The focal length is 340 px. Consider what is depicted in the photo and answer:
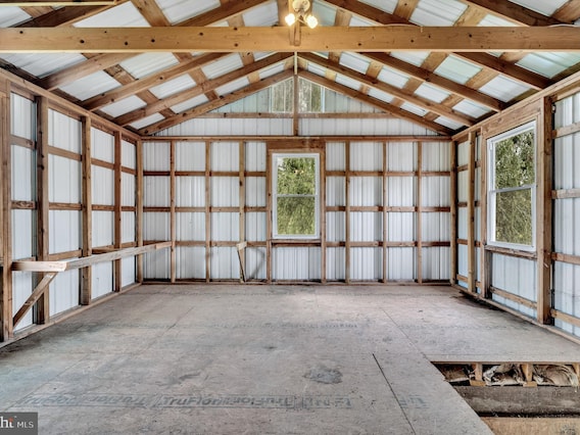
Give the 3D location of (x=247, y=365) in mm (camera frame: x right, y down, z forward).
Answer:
(-406, 1416, 3277)

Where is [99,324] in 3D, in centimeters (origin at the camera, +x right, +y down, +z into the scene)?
(-253, 142, 455)

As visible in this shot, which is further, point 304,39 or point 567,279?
point 567,279

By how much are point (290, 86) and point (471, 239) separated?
4.75 m

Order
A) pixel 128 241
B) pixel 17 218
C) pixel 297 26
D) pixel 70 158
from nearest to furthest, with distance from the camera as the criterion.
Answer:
pixel 297 26
pixel 17 218
pixel 70 158
pixel 128 241

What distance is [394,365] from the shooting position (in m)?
3.26

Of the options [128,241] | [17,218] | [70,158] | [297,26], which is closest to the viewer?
[297,26]

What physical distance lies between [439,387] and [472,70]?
4.29 m

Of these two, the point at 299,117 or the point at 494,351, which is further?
the point at 299,117

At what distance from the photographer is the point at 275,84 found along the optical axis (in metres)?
7.16

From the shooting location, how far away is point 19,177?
166 inches

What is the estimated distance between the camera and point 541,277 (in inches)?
176

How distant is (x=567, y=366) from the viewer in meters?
3.43

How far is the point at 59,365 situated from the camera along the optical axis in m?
3.30

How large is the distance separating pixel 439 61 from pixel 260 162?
150 inches

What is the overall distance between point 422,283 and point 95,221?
20.8 ft

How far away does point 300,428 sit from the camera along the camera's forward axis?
2.32 metres

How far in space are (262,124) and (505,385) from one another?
6007 mm

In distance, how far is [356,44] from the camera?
11.4 feet

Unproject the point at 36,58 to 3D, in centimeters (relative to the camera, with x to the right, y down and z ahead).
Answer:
(-299, -187, 406)

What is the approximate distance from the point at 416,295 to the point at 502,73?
3778 millimetres

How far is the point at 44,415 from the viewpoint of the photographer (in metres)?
2.49

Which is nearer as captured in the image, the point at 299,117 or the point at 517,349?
the point at 517,349
